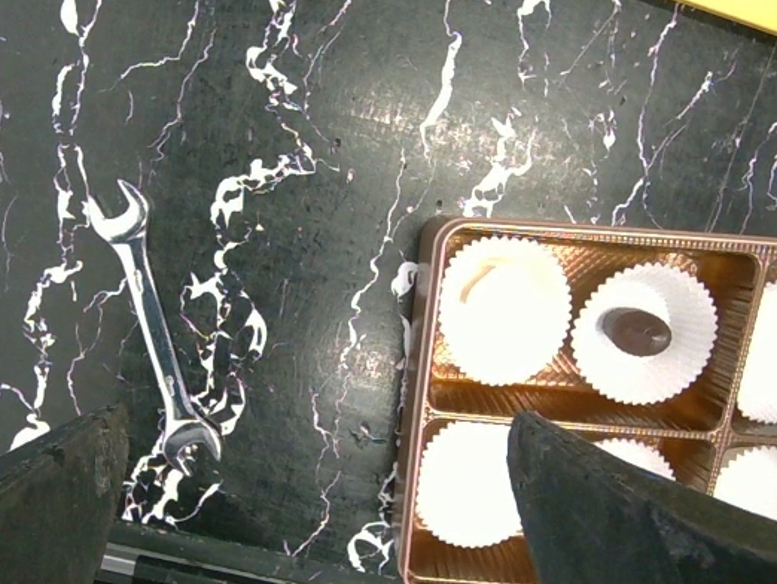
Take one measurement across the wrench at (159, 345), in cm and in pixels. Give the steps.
Real size ≈ 14.4 cm
Edges: (119, 215), (193, 452)
Apparent size = √((193 − 119)² + (452 − 215)²) = 248 px
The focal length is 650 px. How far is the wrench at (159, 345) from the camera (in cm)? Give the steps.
Distance = focal length × real size ÷ apparent size = 650 × 14.4 ÷ 248 = 37.7 cm
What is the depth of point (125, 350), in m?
0.375
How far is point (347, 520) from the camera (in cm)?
39.8
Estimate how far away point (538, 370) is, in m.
0.341
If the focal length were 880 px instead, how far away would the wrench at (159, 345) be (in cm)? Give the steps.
Distance = focal length × real size ÷ apparent size = 880 × 14.4 ÷ 248 = 51.1 cm
